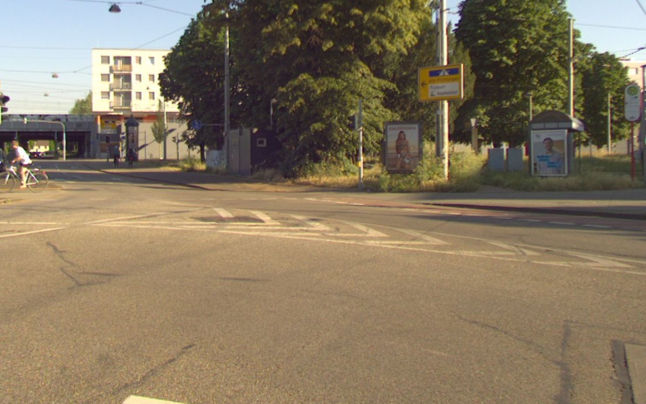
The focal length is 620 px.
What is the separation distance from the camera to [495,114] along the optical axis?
44.6 m

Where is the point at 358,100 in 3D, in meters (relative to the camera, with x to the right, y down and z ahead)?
(1.47, -4.21, 26.82)

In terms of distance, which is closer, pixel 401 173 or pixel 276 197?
pixel 276 197

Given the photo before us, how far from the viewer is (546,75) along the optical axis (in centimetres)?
4231

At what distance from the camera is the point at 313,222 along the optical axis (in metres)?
12.6

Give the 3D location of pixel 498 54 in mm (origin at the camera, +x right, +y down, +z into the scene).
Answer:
(10937, -9156, 41234)

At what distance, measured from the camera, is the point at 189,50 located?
51683 mm

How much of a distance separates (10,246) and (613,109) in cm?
8701

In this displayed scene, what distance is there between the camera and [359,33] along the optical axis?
2669cm

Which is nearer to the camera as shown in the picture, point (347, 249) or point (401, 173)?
point (347, 249)

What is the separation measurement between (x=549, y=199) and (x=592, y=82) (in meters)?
72.0

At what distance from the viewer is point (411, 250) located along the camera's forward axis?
963cm

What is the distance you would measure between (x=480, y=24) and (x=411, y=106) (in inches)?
654

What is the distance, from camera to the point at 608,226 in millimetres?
13950

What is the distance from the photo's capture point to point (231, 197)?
22.3 m

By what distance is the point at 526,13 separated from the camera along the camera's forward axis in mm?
42153

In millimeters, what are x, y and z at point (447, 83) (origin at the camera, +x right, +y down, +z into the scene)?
(4443, -4235, 23486)

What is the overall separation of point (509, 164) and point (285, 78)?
14.3 meters

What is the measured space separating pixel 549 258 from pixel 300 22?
19.4 meters

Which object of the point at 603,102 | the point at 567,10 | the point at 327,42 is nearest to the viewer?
the point at 327,42

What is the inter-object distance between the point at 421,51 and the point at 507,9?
13.2 meters

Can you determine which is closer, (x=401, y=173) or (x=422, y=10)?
(x=401, y=173)

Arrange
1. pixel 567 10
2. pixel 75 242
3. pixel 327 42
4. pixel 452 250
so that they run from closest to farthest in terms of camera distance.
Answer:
pixel 75 242
pixel 452 250
pixel 327 42
pixel 567 10
